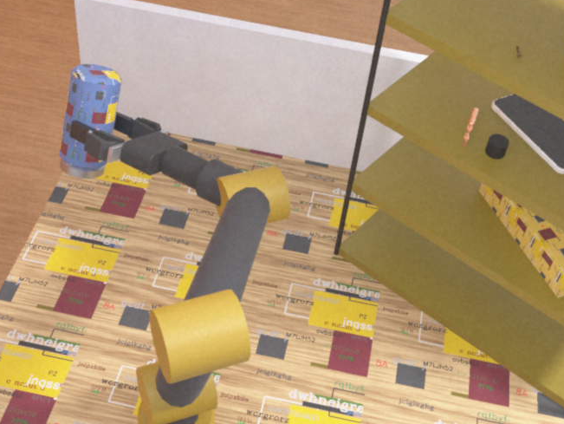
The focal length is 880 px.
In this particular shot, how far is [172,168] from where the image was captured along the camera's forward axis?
1.175m

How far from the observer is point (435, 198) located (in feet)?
4.026

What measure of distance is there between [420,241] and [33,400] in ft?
2.014

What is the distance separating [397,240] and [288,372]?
29.2 cm

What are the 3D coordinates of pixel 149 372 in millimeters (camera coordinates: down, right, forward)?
(188, -156, 1033)

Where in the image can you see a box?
[542, 245]

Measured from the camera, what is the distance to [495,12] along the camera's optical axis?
3.441 feet

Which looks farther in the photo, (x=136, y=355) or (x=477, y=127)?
(x=136, y=355)

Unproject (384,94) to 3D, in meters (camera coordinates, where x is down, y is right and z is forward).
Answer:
(-0.154, 0.134, 1.149)

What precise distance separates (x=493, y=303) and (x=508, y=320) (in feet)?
0.112

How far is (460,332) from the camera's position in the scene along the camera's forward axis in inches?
49.46

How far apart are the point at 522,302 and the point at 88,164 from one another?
0.664 metres

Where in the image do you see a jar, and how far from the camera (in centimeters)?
(91, 111), 120.9 centimeters

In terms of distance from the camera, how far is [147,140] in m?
1.201

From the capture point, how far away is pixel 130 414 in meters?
1.136

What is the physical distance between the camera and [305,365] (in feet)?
3.963

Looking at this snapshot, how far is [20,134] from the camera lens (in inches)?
105.54
